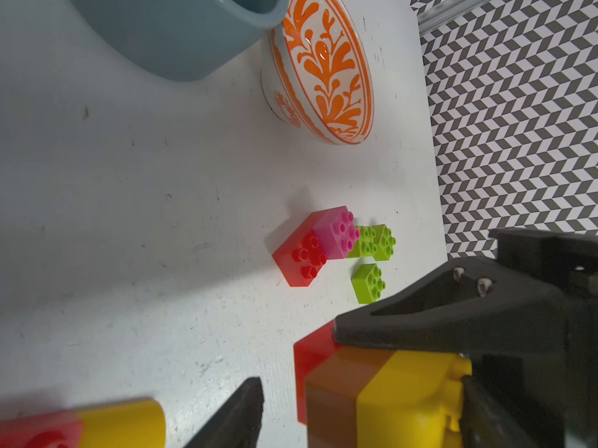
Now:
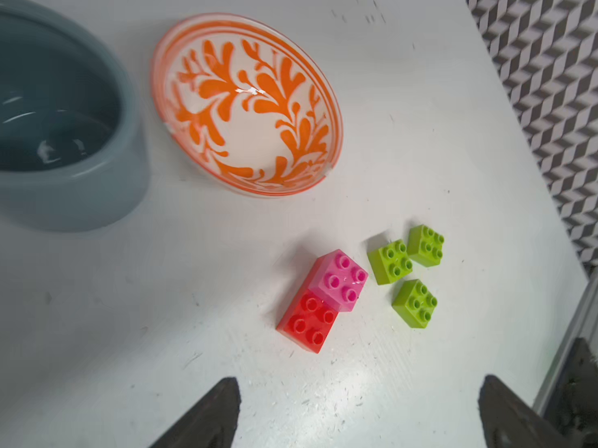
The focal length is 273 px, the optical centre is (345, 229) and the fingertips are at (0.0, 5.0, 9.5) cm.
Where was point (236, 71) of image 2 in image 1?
[308, 28]
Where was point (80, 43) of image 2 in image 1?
out of view
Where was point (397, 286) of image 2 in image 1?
[356, 266]
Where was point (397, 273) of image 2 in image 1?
[366, 251]
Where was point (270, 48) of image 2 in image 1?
[340, 29]
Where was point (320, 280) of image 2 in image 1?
[330, 222]
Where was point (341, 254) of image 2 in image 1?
[347, 211]
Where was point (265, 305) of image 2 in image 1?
[269, 230]
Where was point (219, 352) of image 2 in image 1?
[225, 250]
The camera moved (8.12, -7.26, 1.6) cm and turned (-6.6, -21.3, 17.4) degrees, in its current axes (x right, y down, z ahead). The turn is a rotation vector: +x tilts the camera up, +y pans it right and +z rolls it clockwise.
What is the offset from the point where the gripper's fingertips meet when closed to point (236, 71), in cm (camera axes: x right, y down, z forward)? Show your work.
Same point in image 1: (308, 28)
Lens distortion: small
Corrected for the turn = (308, 28) rotated by (6.6, 21.3, -17.4) degrees = (342, -12)
Parallax in x = 342 - 236 = 106 px
Pixels from centre = 342 - 345 = -3 px
Depth = (focal length * move right - pixels from centre * move ahead) / parallax = (273 * 8.12 - (-3) * 1.6) / 106 = (2216.76 - (-4.8)) / 106 = 2221.56 / 106 = 21.0 cm
Right of the camera ≈ -8.4 cm
Down from the camera ≈ -11.5 cm
From the fingertips = (right, down, depth) - fingertips = (-8.4, -11.5, 21.0) - (0.0, 5.0, 9.5) = (-8.4, -16.5, 11.5) cm
Between the fingers? no
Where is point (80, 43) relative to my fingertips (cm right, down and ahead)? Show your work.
Same point in image 1: out of view, so can't triangulate
Depth by eye ≈ 12.1 cm
Right of the camera ≈ -11.8 cm
Down from the camera ≈ -7.7 cm
From the fingertips = (right, down, depth) - fingertips = (-11.8, -7.7, 12.1) - (0.0, 5.0, 9.5) = (-11.8, -12.7, 2.6) cm
Between the fingers? no
